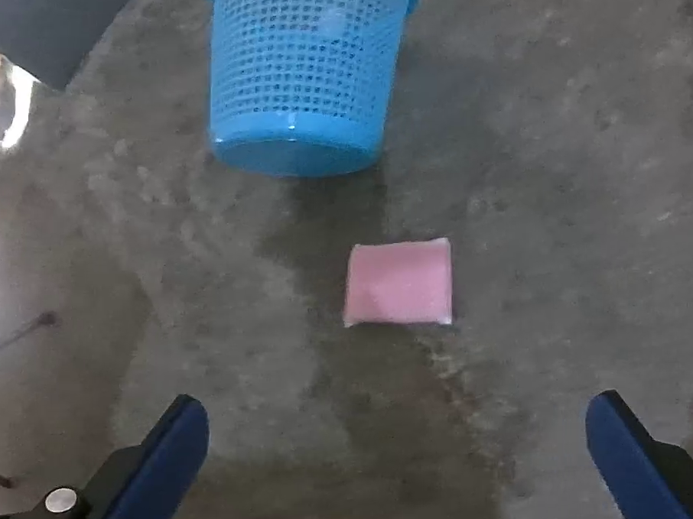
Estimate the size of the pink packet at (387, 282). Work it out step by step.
Actual size ≈ 10.7 cm
Opposite edges: (346, 283), (452, 281)
Size in pixels = √((452 − 346)² + (283 − 281)²) = 106 px
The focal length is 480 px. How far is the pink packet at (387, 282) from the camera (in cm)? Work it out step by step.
Depth = focal length × actual size / size in pixels = 480 × 10.7 / 106 = 48.5 cm
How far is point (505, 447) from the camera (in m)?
0.41
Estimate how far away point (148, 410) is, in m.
0.51
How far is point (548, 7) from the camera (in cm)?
51.0
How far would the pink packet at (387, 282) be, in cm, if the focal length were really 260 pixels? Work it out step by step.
Depth = focal length × actual size / size in pixels = 260 × 10.7 / 106 = 26.2 cm
